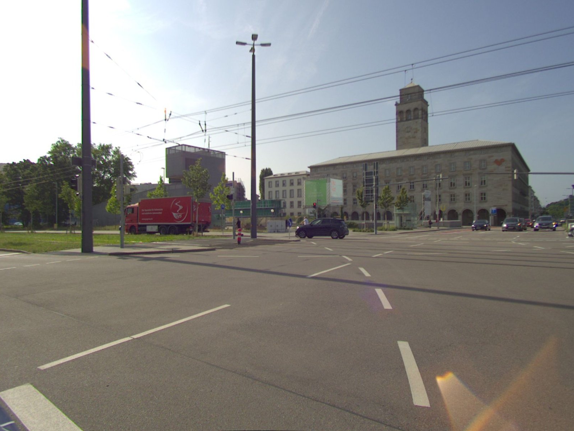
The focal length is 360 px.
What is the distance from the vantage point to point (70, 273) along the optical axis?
976 centimetres

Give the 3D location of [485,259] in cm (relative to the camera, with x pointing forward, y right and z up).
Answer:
(1214, 642, -139)

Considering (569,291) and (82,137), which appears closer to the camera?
(569,291)

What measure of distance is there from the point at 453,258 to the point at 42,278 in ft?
40.7

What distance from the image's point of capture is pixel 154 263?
1156cm

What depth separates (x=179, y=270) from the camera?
9833mm

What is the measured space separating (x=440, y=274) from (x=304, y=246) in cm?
934

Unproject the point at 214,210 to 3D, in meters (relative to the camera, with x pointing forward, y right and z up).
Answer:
(32.99, -6.80, 0.47)

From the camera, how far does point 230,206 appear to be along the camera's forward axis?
4501cm

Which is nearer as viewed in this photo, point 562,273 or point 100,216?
point 562,273

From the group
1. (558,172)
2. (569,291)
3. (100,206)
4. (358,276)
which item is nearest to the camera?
(569,291)

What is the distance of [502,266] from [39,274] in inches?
510

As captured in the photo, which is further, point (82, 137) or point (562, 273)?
point (82, 137)

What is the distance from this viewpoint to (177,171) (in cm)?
5685

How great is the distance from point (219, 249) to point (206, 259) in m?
4.34

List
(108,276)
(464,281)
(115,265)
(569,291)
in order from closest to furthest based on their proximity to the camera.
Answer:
(569,291) < (464,281) < (108,276) < (115,265)

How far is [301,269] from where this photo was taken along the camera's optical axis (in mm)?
9970

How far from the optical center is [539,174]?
112 ft

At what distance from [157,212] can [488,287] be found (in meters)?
31.3

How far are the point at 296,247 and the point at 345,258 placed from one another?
16.7ft

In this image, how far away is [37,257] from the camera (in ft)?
48.5

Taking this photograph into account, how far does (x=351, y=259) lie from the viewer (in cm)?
1239

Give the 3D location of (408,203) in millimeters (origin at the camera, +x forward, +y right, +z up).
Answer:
(56244, 18496, 1864)
